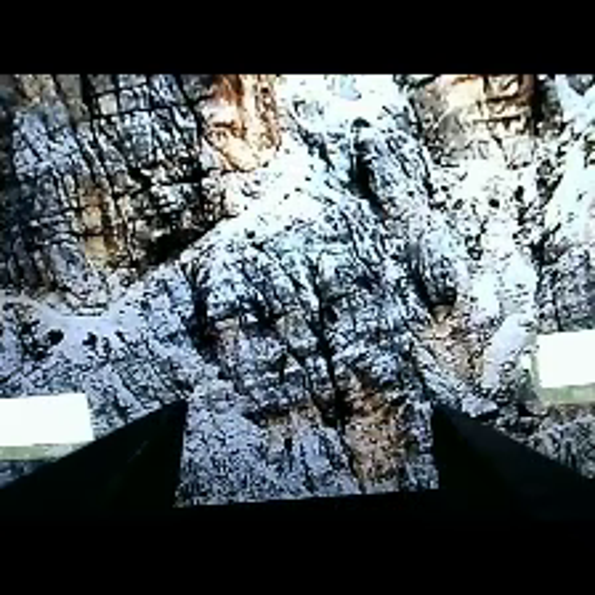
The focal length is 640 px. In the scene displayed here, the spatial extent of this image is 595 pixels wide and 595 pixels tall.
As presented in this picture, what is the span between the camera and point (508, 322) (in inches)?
11.60

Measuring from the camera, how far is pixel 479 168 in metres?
0.275

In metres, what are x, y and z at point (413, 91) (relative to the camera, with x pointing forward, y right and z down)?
(0.270, 0.056, -0.093)

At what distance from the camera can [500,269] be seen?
0.287m

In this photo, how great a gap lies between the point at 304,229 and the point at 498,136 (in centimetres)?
9.2

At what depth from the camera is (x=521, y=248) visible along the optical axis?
28.3cm

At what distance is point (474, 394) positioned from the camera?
30.8 cm

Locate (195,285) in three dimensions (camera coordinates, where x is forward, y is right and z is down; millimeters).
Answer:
(307, -41, -12)

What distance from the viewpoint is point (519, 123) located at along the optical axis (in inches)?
10.57

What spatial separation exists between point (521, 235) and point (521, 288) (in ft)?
0.081

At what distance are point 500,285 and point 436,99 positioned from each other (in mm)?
88

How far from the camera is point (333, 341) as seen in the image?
306 mm

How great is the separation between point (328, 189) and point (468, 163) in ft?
0.203

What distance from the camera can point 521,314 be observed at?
293 millimetres

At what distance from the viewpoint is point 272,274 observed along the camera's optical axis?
30.0 cm

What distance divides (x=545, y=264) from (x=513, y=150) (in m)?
0.053

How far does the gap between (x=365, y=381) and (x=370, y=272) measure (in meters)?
0.055

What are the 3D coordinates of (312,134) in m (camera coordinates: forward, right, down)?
(0.279, 0.014, -0.078)
